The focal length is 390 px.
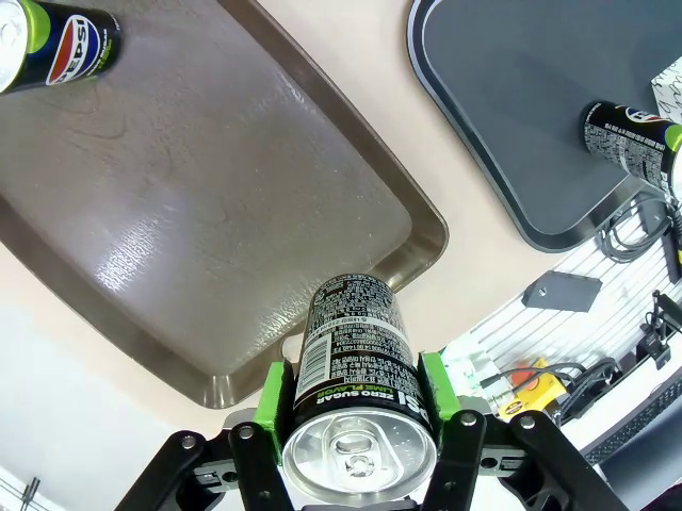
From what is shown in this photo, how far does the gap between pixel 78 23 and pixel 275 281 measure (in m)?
0.24

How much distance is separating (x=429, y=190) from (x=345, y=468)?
0.23 metres

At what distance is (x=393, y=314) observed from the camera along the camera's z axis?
16.2 centimetres

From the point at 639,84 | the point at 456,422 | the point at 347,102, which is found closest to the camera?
the point at 456,422

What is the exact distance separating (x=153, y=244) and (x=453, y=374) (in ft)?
1.47

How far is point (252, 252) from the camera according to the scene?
0.992 feet

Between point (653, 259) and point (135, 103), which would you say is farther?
point (653, 259)

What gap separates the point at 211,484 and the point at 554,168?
0.33m

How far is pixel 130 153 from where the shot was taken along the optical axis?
9.91 inches

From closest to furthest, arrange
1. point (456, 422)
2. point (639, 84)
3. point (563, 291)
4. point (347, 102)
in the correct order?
point (456, 422)
point (347, 102)
point (639, 84)
point (563, 291)

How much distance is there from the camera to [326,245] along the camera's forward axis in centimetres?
30.4

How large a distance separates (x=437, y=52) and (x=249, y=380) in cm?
32.7

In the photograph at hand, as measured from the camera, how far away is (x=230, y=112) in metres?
0.25

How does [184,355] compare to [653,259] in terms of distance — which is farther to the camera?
[653,259]

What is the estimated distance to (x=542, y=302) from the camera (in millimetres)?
546

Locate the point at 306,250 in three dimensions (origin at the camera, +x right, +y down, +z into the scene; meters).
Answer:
(-0.027, -0.008, 0.305)

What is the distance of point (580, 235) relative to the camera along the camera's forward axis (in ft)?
1.05

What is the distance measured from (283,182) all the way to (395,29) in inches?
5.40

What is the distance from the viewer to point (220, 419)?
0.41 m

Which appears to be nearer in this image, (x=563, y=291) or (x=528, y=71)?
(x=528, y=71)

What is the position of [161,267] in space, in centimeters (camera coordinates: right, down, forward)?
(-15.1, 0.6, 30.1)

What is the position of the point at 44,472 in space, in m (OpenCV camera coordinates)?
(-0.571, 0.406, 0.498)

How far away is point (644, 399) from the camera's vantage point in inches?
27.74
